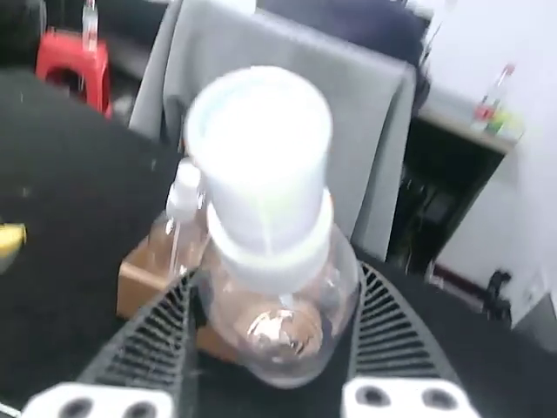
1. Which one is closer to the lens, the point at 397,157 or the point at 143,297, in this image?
The point at 143,297 is nearer.
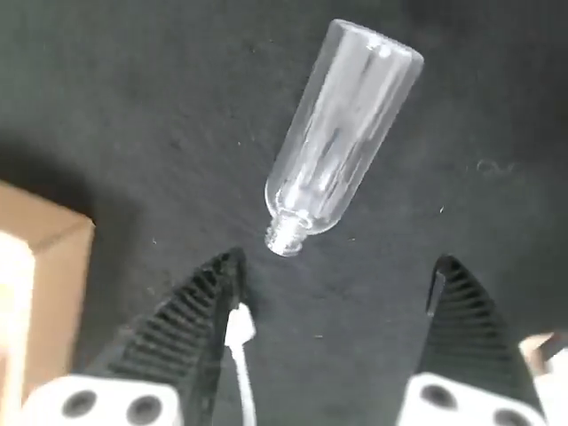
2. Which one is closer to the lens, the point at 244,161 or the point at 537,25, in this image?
The point at 537,25 is nearer.
